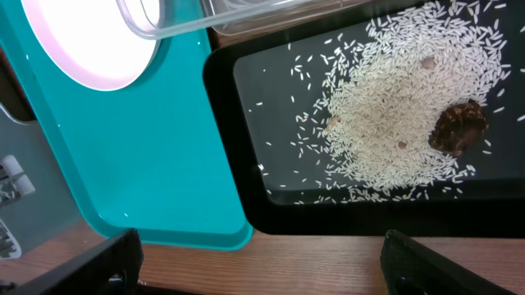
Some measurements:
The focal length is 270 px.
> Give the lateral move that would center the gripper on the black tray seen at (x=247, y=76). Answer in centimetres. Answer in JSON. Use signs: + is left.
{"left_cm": 1.4}
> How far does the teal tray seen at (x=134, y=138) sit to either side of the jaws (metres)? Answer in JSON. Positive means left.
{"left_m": 0.166}
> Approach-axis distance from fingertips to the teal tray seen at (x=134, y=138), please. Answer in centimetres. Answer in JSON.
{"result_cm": 24.6}
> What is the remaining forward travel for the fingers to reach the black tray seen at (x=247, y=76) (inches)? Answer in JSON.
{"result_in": 7.6}
